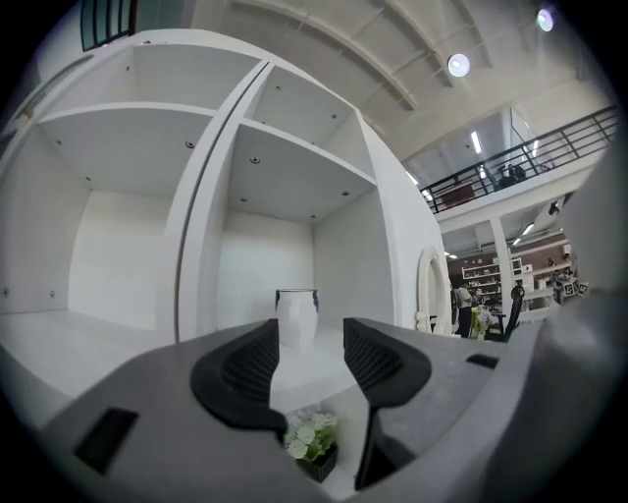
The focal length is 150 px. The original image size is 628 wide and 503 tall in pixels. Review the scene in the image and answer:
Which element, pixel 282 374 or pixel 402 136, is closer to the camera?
pixel 282 374

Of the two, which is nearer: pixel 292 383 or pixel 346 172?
pixel 292 383

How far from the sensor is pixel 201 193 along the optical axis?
0.362ft

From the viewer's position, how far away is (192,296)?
9.4 cm

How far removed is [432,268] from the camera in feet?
3.35

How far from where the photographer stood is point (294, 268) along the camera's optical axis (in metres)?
0.41

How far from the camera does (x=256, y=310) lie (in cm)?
32.8

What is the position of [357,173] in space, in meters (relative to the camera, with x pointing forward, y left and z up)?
(0.241, -0.081, 0.132)

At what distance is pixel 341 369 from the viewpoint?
148 mm

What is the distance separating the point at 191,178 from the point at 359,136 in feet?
1.28

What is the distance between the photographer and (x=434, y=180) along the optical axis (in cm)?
404.9

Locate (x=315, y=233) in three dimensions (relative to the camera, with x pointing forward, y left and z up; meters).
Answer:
(0.451, -0.009, 0.043)

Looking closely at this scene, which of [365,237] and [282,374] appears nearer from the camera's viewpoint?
[282,374]

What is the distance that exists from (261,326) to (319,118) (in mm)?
548

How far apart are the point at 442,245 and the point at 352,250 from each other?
1901mm

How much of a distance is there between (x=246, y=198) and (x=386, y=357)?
352mm

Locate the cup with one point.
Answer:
(295, 316)

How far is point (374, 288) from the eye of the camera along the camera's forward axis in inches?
9.82
